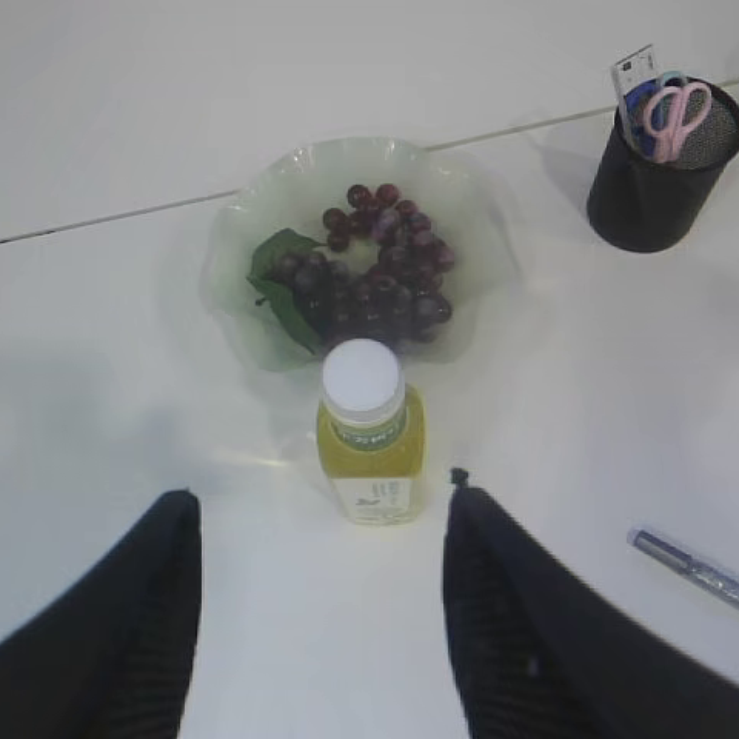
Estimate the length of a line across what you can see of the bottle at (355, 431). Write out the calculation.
Physical size ~ 5.8 cm
Endpoints: (317, 431), (424, 431)
Apparent size = 424 - 317 = 107 px
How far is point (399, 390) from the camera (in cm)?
35.9
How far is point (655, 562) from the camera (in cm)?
49.5
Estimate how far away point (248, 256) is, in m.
0.590
